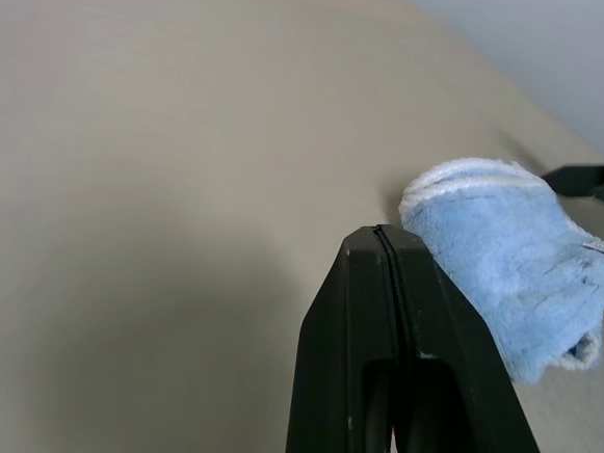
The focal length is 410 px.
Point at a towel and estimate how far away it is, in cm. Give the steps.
Pixel: (542, 281)
Opposite edges: (406, 188), (600, 334)
Size in the image = sqrt((600 - 406)^2 + (334 - 188)^2) = 243 px
True size ≈ 11.2 cm
Depth = focal length * true size / size in the image = 410 * 11.2 / 243 = 18.9 cm
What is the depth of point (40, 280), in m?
0.14
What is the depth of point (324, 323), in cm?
6.6
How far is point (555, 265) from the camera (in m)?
0.18
